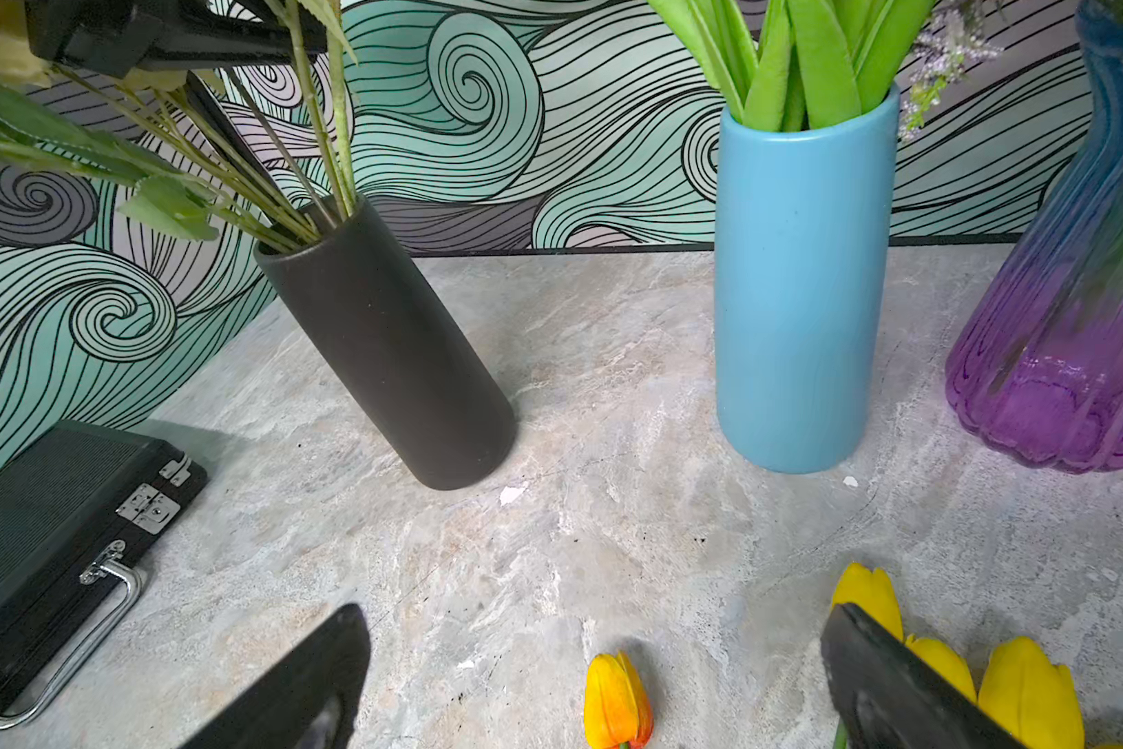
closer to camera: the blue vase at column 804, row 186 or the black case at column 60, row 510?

The blue vase.

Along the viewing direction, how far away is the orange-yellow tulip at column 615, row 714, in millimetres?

234 mm.

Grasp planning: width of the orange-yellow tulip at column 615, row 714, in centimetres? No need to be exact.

3 cm.

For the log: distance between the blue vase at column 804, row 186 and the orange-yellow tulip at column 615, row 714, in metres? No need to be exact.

0.25 m.

